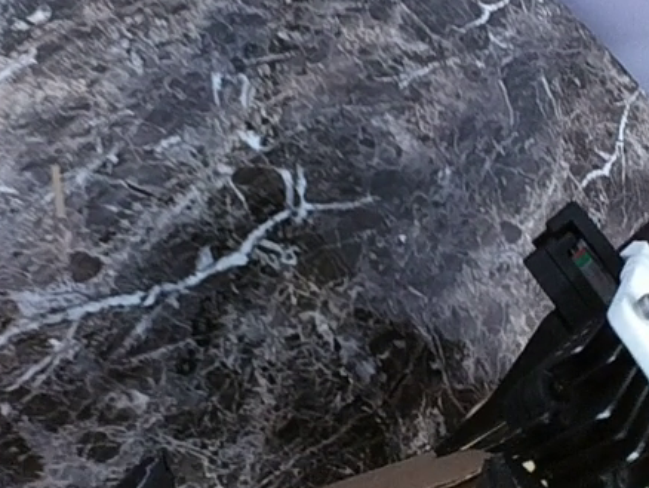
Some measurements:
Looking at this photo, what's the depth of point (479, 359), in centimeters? 26.9 centimeters
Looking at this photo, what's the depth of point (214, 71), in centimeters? 28.7 centimeters
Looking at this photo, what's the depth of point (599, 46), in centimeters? 43.9 centimeters
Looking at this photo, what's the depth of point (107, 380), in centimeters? 21.1 centimeters
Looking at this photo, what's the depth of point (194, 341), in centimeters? 22.9 centimeters
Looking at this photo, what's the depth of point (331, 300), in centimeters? 25.7 centimeters
